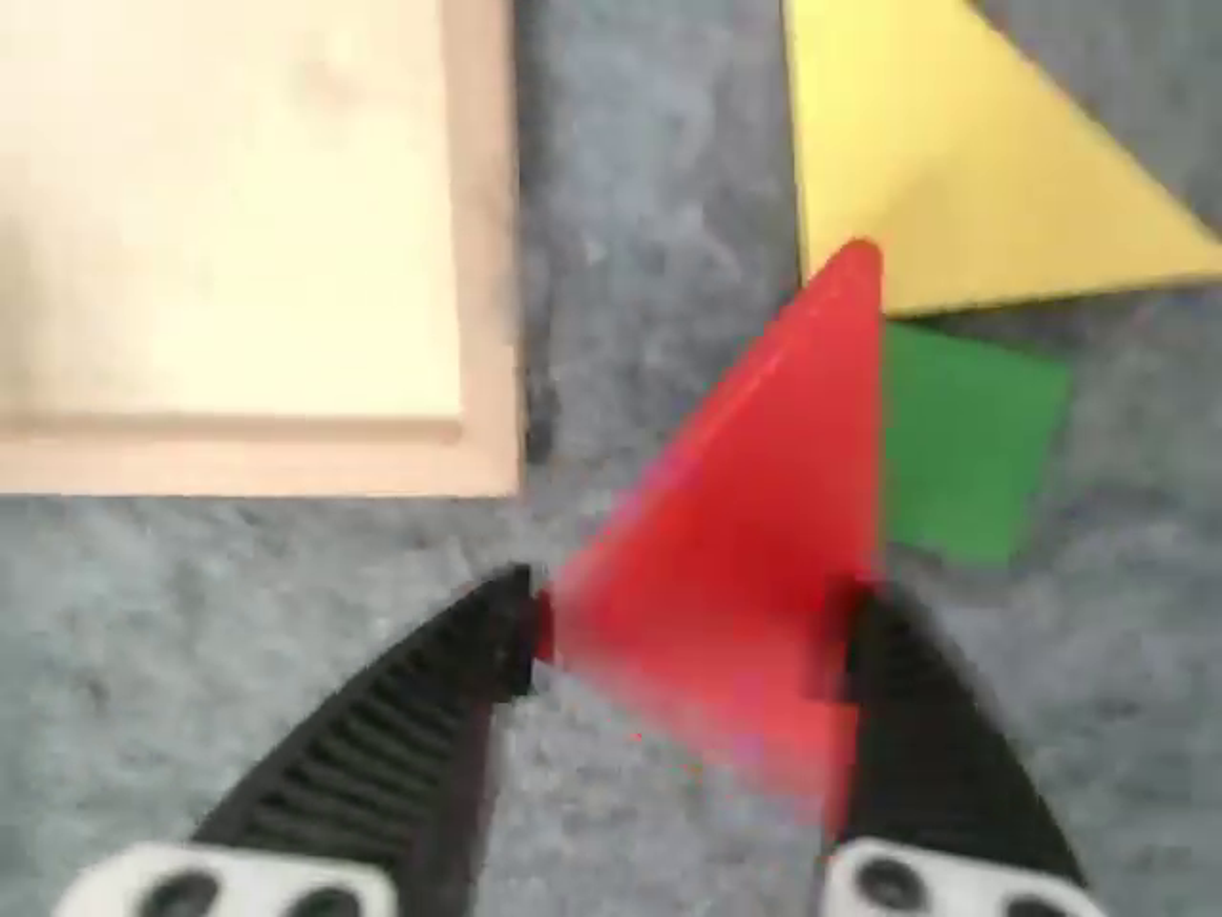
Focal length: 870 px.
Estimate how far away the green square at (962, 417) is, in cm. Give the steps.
Physical size ~ 3.6 cm
Edges: (930, 549), (981, 345)
Apparent size = sqrt((981 - 930)**2 + (549 - 345)**2) = 210 px
Distance = focal length * physical size / apparent size = 870 * 3.6 / 210 = 14.9 cm
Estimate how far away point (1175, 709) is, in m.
0.169
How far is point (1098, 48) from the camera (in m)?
0.140
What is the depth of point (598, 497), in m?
0.161
